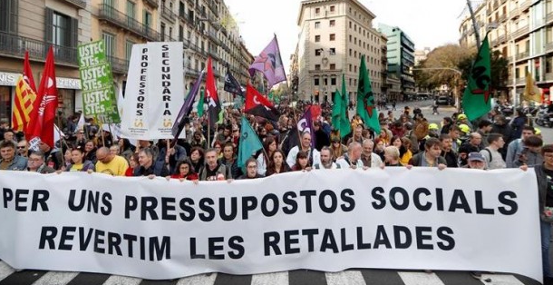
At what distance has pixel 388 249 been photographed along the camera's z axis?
4368 mm

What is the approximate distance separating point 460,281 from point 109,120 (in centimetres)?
676

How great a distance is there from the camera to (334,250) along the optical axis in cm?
439

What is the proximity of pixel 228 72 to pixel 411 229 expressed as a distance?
7.60 meters

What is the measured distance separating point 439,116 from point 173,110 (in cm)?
3151

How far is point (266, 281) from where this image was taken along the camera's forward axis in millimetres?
4276

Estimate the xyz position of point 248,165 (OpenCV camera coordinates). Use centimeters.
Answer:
(-39, 33, 544)

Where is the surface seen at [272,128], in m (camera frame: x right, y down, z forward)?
(-0.13, -0.42, 11.58)

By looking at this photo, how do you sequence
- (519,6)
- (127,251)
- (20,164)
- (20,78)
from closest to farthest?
(127,251), (20,164), (20,78), (519,6)

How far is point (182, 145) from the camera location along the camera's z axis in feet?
29.7

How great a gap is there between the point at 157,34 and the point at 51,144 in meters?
30.3

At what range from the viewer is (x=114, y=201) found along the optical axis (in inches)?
172

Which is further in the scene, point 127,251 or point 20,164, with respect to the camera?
point 20,164

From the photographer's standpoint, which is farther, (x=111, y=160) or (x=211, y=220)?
(x=111, y=160)

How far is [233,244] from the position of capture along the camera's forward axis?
14.2 feet

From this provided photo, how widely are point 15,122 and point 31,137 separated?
1208 millimetres

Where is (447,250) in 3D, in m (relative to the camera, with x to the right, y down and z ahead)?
(1.91, 1.21, 4.34)

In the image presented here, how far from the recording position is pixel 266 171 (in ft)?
19.9

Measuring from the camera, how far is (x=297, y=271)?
457cm

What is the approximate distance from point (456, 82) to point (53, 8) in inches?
1615

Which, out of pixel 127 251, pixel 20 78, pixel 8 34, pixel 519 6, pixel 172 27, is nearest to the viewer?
pixel 127 251

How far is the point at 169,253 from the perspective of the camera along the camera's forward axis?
4.31 metres

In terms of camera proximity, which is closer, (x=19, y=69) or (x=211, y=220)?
(x=211, y=220)
